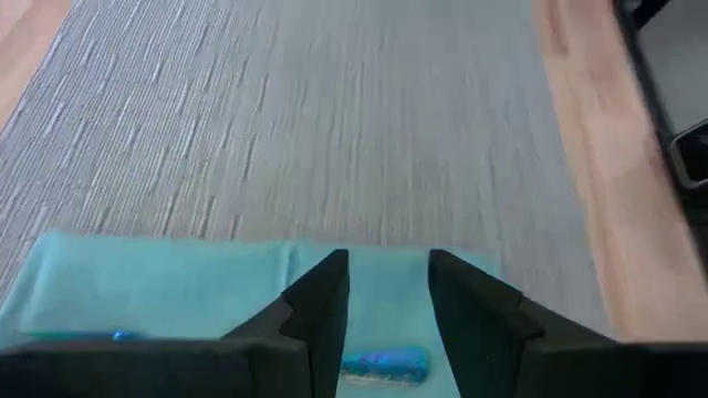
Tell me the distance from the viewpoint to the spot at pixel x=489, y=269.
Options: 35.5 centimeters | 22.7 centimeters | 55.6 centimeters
22.7 centimeters
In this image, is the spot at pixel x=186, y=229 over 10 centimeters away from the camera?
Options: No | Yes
Yes
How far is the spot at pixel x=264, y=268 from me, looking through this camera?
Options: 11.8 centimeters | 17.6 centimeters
17.6 centimeters
